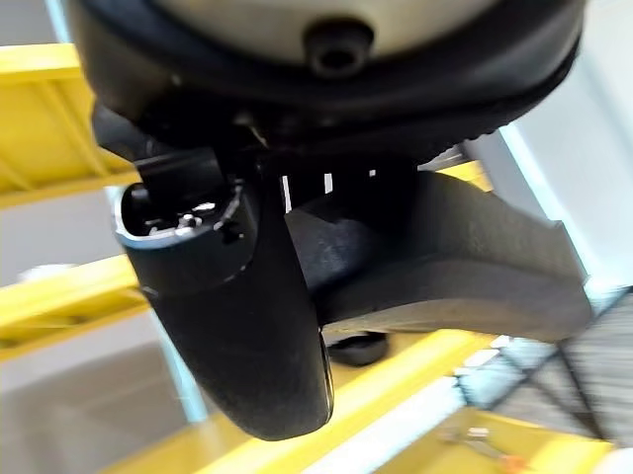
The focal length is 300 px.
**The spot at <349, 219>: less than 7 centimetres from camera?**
no

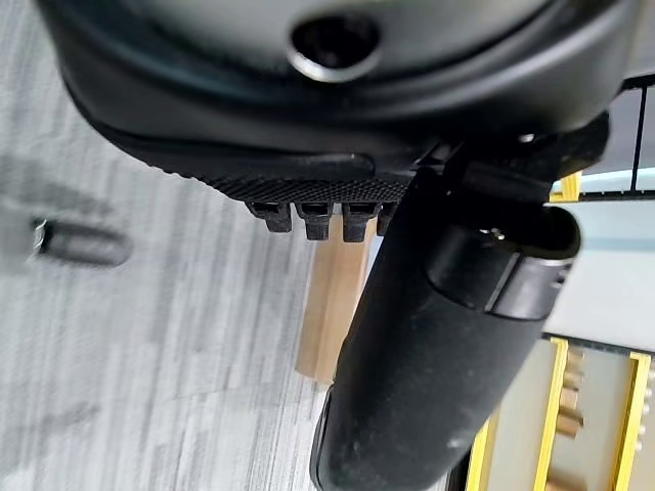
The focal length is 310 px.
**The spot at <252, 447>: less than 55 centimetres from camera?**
no

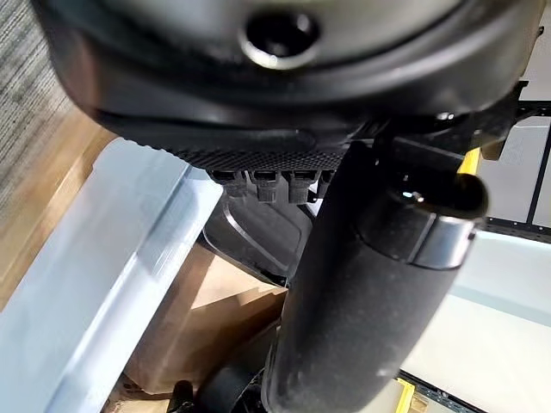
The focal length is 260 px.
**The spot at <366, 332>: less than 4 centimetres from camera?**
no

